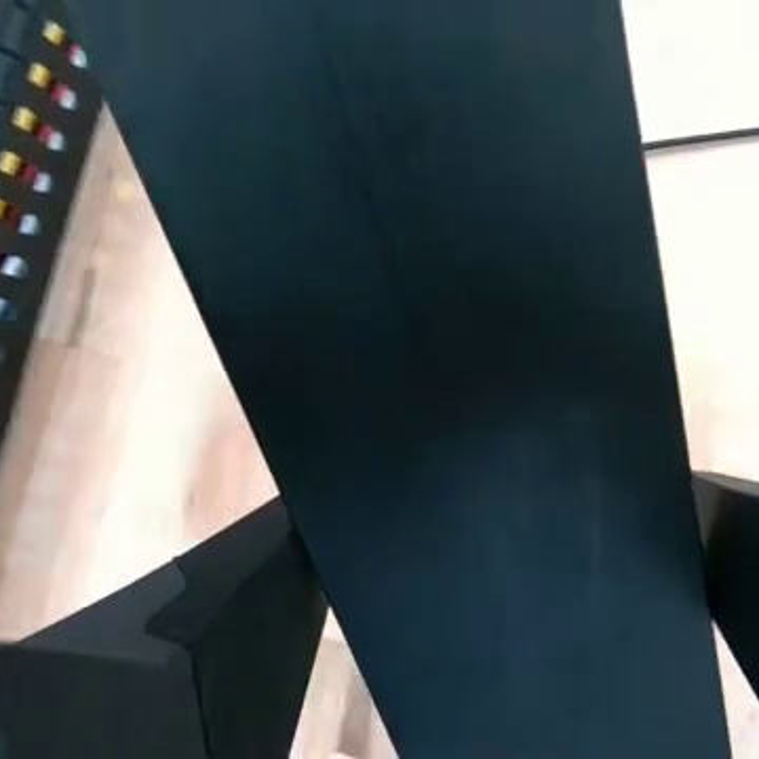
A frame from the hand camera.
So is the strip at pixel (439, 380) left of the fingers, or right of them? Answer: left
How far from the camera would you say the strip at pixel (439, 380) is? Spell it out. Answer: seventy-five millimetres
